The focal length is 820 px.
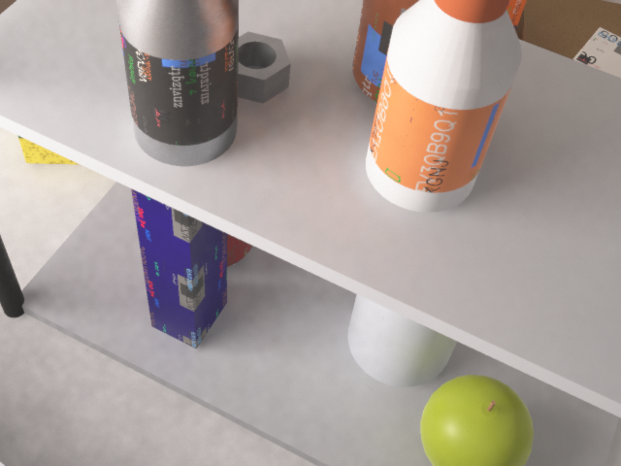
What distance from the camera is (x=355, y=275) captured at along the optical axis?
1.212ft

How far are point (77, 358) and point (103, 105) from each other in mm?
232

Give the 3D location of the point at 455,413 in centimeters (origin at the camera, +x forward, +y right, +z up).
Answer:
(50.3, 8.9, -11.0)

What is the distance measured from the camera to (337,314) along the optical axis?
608 millimetres

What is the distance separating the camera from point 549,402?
0.580m

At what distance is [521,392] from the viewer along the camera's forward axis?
1.912 feet

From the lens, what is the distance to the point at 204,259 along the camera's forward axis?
0.514m

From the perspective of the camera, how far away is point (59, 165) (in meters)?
0.682

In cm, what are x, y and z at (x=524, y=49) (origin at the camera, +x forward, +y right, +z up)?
(47.0, 12.2, 10.5)

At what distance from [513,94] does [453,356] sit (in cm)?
22.2

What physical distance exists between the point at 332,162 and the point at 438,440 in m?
0.202

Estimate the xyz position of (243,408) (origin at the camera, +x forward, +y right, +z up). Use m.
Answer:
(0.559, -0.046, -0.119)

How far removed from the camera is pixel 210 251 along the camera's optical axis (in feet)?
1.701

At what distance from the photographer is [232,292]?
2.007 ft

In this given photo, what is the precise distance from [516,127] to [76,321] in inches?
13.28

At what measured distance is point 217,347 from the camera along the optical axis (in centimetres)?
58.4

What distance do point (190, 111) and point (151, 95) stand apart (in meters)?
0.018
